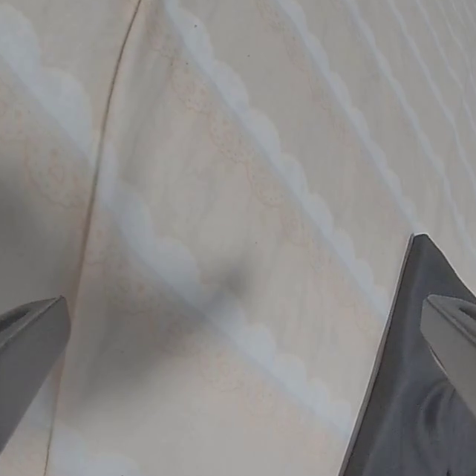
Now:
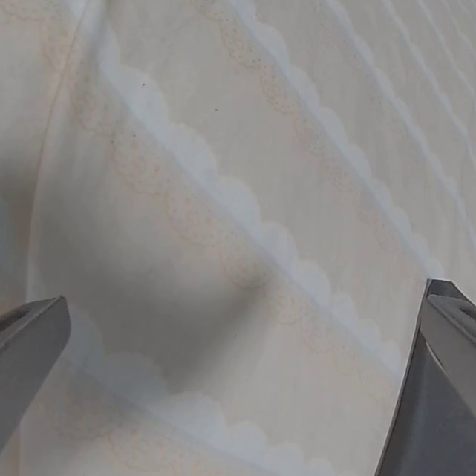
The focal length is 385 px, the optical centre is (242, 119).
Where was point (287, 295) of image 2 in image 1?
[298, 220]
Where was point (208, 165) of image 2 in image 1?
[241, 98]
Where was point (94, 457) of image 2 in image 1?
[135, 332]
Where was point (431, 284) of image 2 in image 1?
[415, 241]
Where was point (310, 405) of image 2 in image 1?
[312, 325]
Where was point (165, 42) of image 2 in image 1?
out of view
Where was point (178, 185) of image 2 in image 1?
[218, 108]
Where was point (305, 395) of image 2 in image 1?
[309, 314]
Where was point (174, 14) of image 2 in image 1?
out of view
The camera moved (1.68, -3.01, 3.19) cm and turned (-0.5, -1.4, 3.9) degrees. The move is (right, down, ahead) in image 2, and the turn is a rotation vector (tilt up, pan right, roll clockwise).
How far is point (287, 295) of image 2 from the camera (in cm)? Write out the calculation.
Match in image 1: (298, 220)
Lens distortion: too large to triangulate
Depth ~ 16.0 cm
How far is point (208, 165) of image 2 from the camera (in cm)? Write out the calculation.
Match in image 1: (241, 98)
Lens distortion: small
Corrected for the turn = (241, 98) rotated by (0.5, 1.4, -3.9) degrees = (249, 94)
Parallax in y = 94 - 165 = -71 px
Pixels from centre = 94 - 119 = -25 px
Depth = (focal length * move down - pixels from centre * move ahead) / parallax = (385 * (-3.01) - (-25) * 3.19) / (-71) = (-1158.85 - (-79.75)) / (-71) = -1079.1 / (-71) = 15.2 cm
